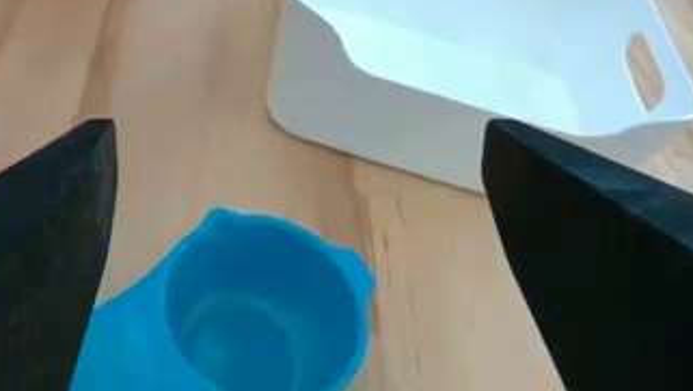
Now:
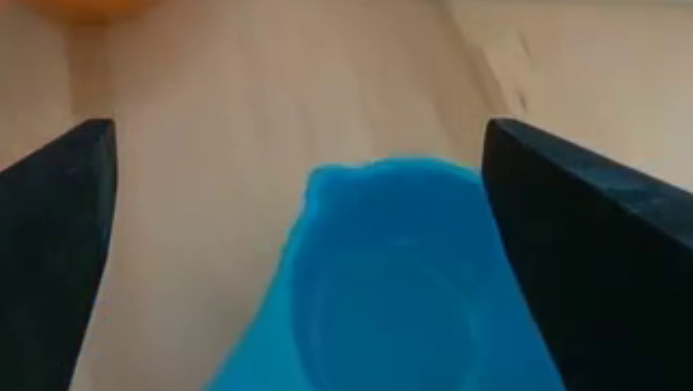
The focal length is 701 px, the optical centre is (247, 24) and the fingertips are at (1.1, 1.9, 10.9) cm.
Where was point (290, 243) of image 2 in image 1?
[180, 244]
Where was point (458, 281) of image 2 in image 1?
[297, 326]
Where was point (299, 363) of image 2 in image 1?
[172, 339]
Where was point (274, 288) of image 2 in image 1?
[158, 269]
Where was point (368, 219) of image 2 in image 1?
[239, 260]
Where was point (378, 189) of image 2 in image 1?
[256, 237]
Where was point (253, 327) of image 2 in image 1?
[132, 289]
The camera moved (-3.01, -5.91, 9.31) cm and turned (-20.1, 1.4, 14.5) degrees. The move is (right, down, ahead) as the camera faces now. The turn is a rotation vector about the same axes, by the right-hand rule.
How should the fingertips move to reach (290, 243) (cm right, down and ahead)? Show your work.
Match in image 1: (180, 244)
Lens distortion: small
With the camera's turn undone = (180, 244) rotated by (20.1, -1.4, -14.5) degrees = (191, 5)
Disparity in y = 5 - 243 = -238 px
Pixels from centre = 5 - 24 = -19 px
Depth = (focal length * move down - pixels from centre * move ahead) / disparity = (701 * (-5.91) - (-19) * 9.31) / (-238) = (-4142.91 - (-176.89)) / (-238) = -3966.02 / (-238) = 16.7 cm
Right of the camera = (x - centre x) * depth / focal length = (290 - 247) * 16.7 / 701 = 1.0 cm
Down from the camera = (y - centre y) * depth / focal length = (243 - 24) * 16.7 / 701 = 5.2 cm
Offset = (right, down, depth) - fingertips = (1.0, 5.2, 16.7) - (1.1, 1.9, 10.9) = (-0.1, 3.3, 5.8) cm
Between the fingers? no
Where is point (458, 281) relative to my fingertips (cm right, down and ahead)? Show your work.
Match in image 1: (297, 326)
Lens distortion: small
With the camera's turn undone = (297, 326) rotated by (20.1, -1.4, -14.5) degrees = (315, 48)
Disparity in y = 48 - 281 = -233 px
Pixels from centre = 48 - 24 = 24 px
Depth = (focal length * move down - pixels from centre * move ahead) / disparity = (701 * (-5.91) - 24 * 9.31) / (-233) = (-4142.91 - 223.44) / (-233) = -4366.35 / (-233) = 18.7 cm
Right of the camera = (x - centre x) * depth / focal length = (458 - 247) * 18.7 / 701 = 5.6 cm
Down from the camera = (y - centre y) * depth / focal length = (281 - 24) * 18.7 / 701 = 6.9 cm
Offset = (right, down, depth) - fingertips = (5.6, 6.9, 18.7) - (1.1, 1.9, 10.9) = (4.5, 5.0, 7.8) cm
Between the fingers? no
